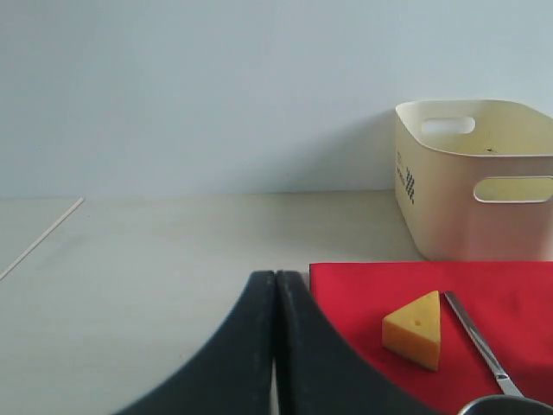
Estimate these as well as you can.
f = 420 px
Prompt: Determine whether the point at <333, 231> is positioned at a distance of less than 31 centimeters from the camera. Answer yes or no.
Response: No

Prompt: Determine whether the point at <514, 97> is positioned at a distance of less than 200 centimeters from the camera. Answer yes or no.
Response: Yes

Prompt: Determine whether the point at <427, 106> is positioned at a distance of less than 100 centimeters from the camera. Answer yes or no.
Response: Yes

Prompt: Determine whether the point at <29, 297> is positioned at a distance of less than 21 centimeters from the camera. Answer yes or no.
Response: No

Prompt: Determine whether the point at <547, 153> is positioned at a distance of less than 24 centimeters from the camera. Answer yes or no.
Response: No

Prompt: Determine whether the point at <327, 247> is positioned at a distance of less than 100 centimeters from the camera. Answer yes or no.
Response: Yes

